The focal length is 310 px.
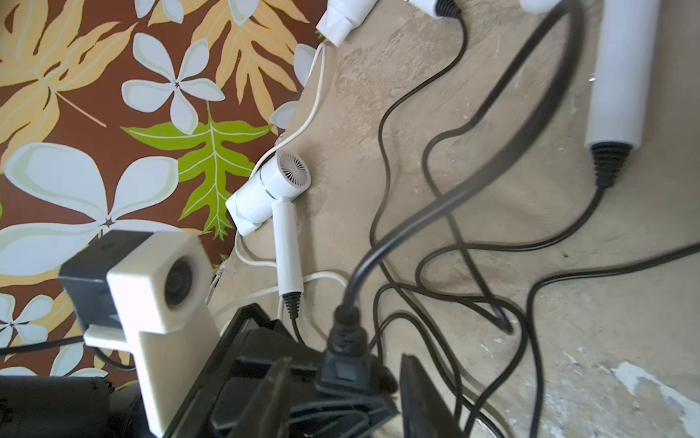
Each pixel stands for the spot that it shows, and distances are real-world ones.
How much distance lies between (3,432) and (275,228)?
1.029ft

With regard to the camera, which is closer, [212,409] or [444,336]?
[212,409]

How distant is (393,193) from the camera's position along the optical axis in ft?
1.23

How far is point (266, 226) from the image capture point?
526 millimetres

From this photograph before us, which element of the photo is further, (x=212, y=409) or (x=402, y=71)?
(x=402, y=71)

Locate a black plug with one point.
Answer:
(347, 361)

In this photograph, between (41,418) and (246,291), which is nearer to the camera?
(41,418)

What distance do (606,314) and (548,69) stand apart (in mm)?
208

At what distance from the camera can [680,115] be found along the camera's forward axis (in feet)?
0.75

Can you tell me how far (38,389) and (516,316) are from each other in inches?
12.33

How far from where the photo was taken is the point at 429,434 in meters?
0.07

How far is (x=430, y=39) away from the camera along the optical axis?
0.40 meters

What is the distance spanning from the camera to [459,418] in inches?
10.76

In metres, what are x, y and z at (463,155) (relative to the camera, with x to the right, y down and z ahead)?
(0.120, -0.064, 0.330)

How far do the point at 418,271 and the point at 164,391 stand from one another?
24.4cm

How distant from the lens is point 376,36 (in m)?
0.47

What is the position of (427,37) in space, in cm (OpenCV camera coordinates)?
(10.2, -22.6, 40.2)

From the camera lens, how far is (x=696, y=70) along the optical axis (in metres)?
0.23
